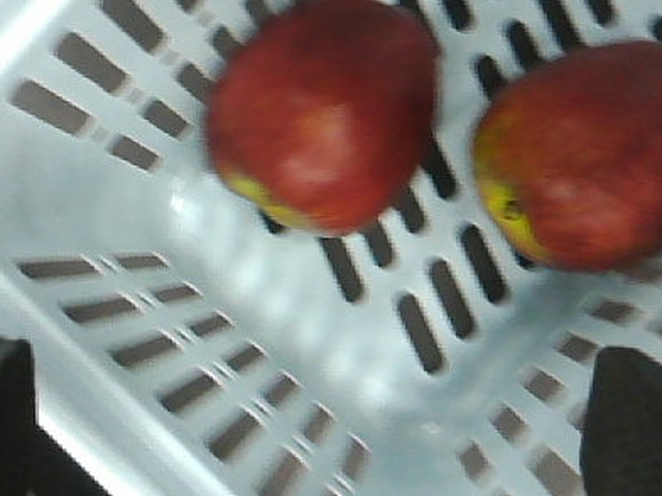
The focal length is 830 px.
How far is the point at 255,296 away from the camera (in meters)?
0.321

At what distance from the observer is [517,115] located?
10.96 inches

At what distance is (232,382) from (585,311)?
0.426ft

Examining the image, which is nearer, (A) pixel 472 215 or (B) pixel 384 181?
(B) pixel 384 181

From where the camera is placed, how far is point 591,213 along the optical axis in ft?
0.856

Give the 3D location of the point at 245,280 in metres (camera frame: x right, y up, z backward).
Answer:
(-0.032, -0.013, -0.322)

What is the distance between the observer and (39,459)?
29.7 centimetres

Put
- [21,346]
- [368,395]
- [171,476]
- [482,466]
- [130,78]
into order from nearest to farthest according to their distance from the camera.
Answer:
[21,346], [171,476], [130,78], [482,466], [368,395]

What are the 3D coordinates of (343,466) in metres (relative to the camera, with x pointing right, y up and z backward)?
(0.004, -0.069, -0.272)

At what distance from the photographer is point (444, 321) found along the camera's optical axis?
1.063 ft

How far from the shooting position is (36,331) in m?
0.190

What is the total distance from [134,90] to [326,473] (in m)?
0.128

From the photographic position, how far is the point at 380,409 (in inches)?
12.39

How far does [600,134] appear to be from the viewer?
26.4cm

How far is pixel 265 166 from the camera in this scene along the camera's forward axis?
10.34 inches

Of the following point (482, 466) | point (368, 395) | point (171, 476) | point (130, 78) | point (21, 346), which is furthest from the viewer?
point (368, 395)

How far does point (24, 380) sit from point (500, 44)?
0.259 metres

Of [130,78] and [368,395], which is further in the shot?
[368,395]

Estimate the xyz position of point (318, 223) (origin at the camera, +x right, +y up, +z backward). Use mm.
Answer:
(-4, 8, -275)

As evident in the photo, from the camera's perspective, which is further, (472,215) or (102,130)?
(472,215)

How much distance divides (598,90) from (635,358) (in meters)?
0.174

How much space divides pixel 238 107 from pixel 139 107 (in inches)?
1.23

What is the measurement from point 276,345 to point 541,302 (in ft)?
0.332
